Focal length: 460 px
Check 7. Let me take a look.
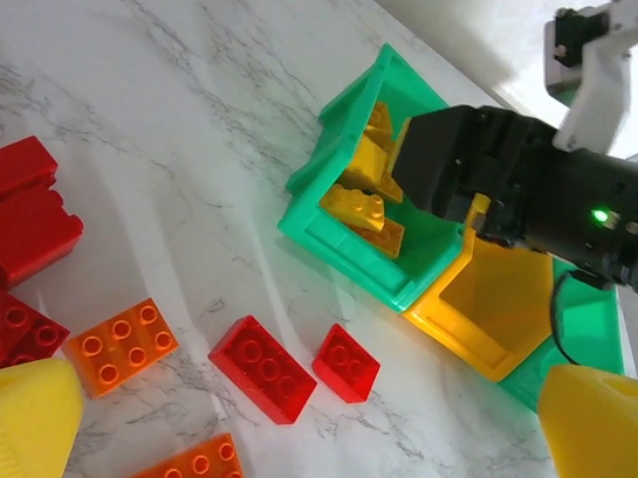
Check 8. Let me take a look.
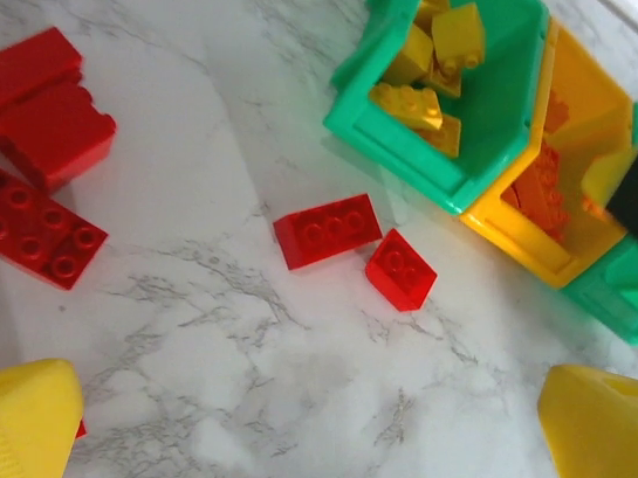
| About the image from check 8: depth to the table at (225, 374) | 24.7 cm |
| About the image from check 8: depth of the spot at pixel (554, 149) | 44.3 cm |
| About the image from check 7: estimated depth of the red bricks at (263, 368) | 27.6 cm |
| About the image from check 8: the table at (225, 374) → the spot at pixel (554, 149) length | 37.4 cm |
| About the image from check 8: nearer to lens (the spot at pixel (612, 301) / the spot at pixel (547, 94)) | The spot at pixel (547, 94) |
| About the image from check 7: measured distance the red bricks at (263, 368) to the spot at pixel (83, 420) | 10.0 cm |
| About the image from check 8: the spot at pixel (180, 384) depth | 23.3 cm |
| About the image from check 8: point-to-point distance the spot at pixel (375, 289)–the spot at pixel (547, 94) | 18.6 cm |
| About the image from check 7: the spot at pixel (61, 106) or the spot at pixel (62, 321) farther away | The spot at pixel (61, 106) |
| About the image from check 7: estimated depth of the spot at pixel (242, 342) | 27.1 cm |
